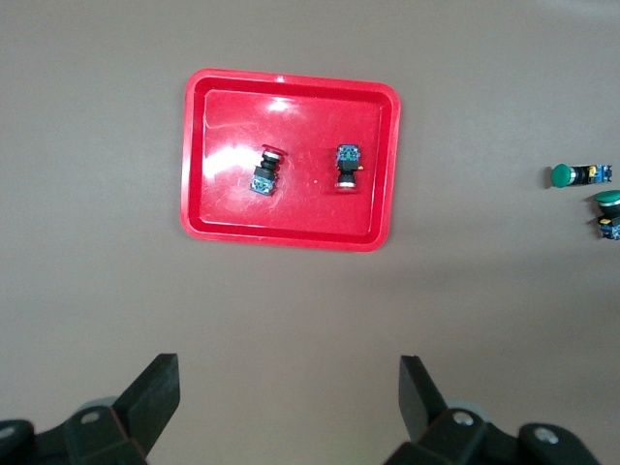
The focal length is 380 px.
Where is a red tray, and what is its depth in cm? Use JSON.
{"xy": [237, 110], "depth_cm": 60.5}
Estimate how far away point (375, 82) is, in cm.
60.7
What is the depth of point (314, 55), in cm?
59.8
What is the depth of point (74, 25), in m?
0.583
